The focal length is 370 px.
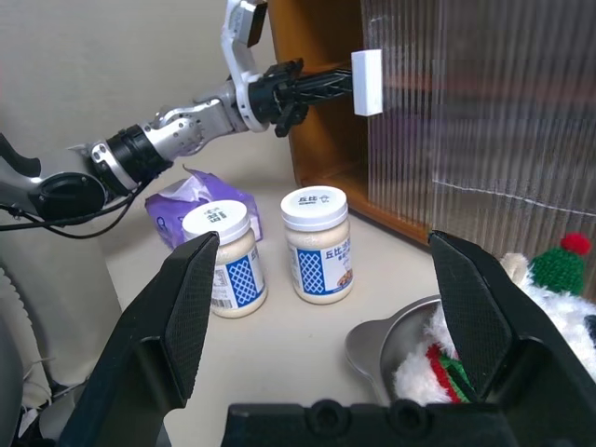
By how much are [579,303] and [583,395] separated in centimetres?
17.1

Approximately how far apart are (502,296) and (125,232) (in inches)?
18.87

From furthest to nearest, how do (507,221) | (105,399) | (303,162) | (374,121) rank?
(303,162)
(374,121)
(507,221)
(105,399)

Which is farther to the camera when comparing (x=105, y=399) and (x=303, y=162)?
(x=303, y=162)

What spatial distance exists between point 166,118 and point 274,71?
0.401 feet

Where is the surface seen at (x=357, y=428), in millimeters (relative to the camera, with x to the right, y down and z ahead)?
(11, 33, 59)

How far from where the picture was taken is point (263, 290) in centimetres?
32.8

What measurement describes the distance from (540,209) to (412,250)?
0.131m

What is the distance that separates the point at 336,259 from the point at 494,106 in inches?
6.34

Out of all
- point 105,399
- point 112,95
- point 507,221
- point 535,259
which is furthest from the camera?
point 112,95

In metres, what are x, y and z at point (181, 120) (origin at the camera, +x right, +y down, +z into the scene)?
(-0.116, -0.107, 0.382)

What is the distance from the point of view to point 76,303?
0.951 meters

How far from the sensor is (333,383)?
25.1 centimetres

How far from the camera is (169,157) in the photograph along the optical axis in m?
0.391

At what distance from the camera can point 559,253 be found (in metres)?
0.204

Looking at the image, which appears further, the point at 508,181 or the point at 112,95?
the point at 112,95

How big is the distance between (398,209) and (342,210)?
0.364ft

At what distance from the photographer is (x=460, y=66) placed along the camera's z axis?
0.865 feet

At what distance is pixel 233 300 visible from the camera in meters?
0.309

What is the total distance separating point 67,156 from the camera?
346 millimetres

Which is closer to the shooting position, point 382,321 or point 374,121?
point 382,321

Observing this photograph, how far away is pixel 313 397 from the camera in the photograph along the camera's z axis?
0.799 ft

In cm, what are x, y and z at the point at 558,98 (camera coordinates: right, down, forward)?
(16.4, -7.7, 22.3)
